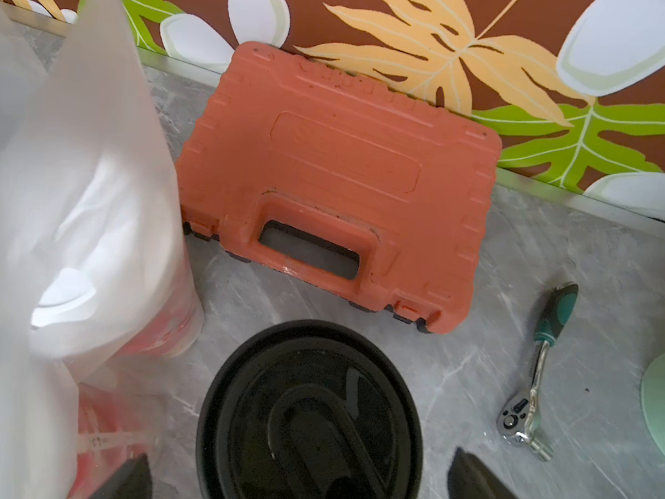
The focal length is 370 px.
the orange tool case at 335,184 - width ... 260 mm
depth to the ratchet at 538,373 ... 314 mm
